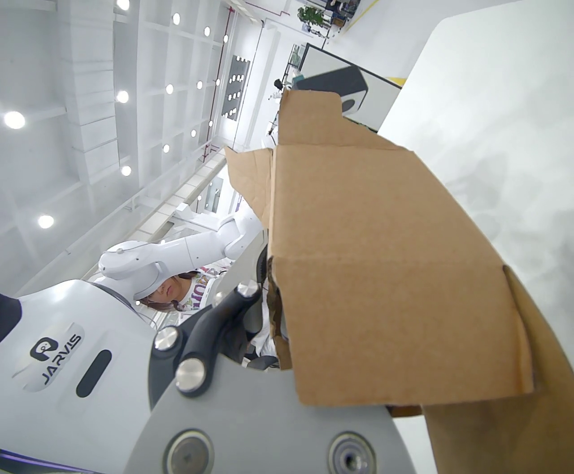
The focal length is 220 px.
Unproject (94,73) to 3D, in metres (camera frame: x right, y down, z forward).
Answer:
(-3.278, -2.593, 3.404)

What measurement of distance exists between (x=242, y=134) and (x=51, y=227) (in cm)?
460.8

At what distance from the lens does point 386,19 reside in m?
1.933

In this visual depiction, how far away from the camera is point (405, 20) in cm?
158.8

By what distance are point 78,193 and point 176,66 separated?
10.946ft

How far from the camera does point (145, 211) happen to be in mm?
5117

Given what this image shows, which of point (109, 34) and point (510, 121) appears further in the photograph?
point (109, 34)

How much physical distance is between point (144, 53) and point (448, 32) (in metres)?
5.301

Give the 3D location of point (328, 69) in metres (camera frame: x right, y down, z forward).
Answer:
(0.280, -0.956, 1.292)

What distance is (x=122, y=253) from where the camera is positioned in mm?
478

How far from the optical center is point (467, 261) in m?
0.061

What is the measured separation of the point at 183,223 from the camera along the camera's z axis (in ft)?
17.612

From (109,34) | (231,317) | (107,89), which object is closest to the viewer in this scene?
(231,317)

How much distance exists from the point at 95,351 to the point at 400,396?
43.9cm

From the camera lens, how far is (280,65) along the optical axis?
4.653m

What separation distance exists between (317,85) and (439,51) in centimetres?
34.0

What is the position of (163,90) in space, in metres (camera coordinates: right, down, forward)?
(-2.584, -2.851, 4.426)

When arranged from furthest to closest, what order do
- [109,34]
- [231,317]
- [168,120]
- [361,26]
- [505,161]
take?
1. [168,120]
2. [109,34]
3. [361,26]
4. [505,161]
5. [231,317]

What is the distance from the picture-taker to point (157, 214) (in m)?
5.211

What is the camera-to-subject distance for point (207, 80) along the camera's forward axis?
5.431 metres

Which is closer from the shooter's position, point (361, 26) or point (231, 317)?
point (231, 317)

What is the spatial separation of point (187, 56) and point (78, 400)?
615.3 centimetres
